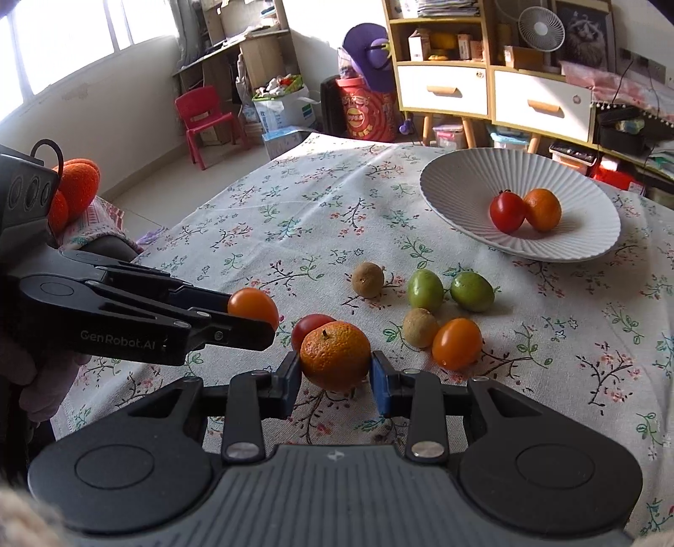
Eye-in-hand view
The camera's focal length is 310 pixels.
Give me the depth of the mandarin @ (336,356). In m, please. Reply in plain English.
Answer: The mandarin @ (336,356) appears at a camera distance of 0.128 m.
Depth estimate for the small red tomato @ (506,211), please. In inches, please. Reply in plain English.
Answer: The z-distance from the camera to the small red tomato @ (506,211) is 9.4 in.
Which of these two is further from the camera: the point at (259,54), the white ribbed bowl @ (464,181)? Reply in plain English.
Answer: Ranking the point at (259,54) and the white ribbed bowl @ (464,181) by depth, the farther comes out as the point at (259,54).
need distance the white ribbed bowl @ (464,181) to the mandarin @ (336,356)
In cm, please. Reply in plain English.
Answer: The white ribbed bowl @ (464,181) and the mandarin @ (336,356) are 25.9 cm apart.
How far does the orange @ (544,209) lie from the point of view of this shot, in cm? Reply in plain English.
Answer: The distance from the camera to the orange @ (544,209) is 22.7 cm.
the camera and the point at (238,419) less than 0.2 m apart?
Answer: yes
